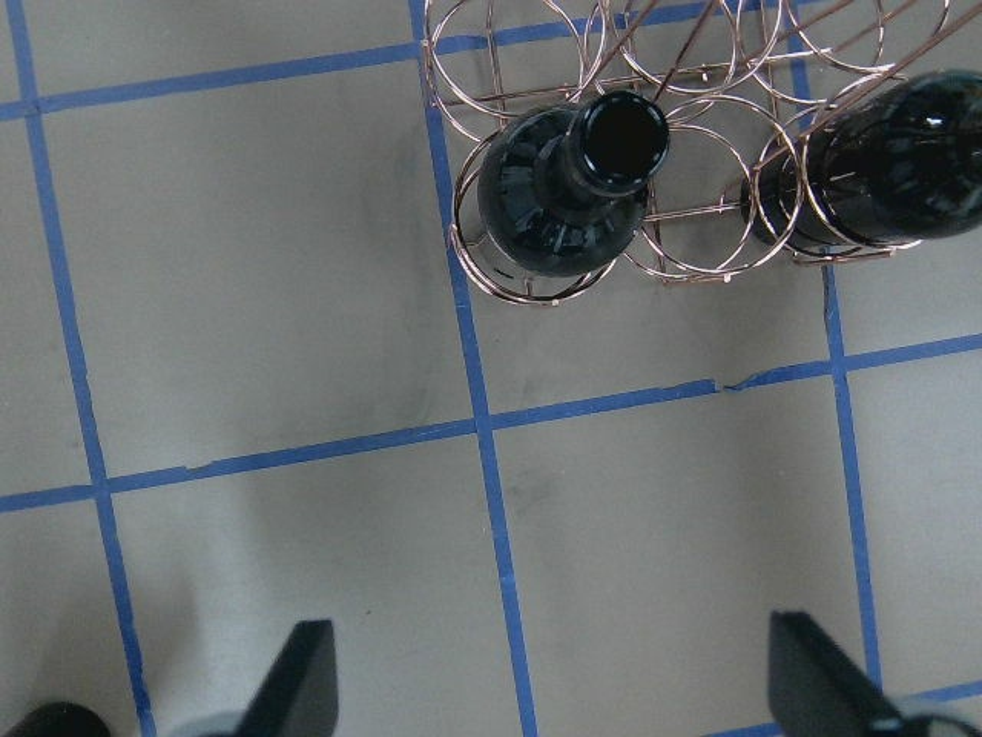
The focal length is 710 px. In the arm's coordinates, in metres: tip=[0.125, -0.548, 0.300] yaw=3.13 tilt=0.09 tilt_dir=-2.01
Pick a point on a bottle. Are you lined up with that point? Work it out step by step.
Bottle: at (602, 149)
Going straight down, the gripper lands at: (497, 456)
Gap right in the picture ~ 0.022 m
Gap up in the picture ~ 0.120 m
Picture right, in the arm's axes = (cos(yaw), sin(yaw)) = (cos(3.13), sin(3.13)) = (-1.000, 0.012)
Picture up, in the arm's axes = (-sin(yaw), cos(yaw)) = (-0.012, -1.000)
Move = gap right * picture right + gap up * picture up = 0.022 * (-1.000, 0.012) + 0.120 * (-0.012, -1.000) = (-0.023, -0.120) m
Goal = tip + move = (0.125, -0.548) + (-0.023, -0.120) = (0.102, -0.668) m
Distance to move = sqrt((-0.023)**2 + (-0.120)**2) = 0.122 m
Lined up (within 0.02 m)? 0.122 >= 0.02, so no
